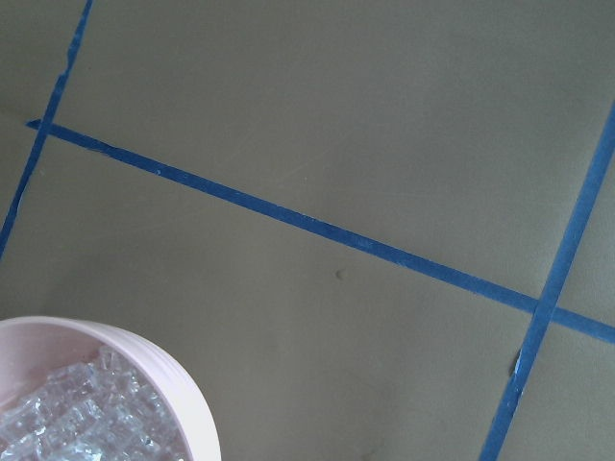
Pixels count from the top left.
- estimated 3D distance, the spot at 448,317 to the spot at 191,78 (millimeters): 258
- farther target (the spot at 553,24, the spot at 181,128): spot at 181,128
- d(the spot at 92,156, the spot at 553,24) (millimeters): 350
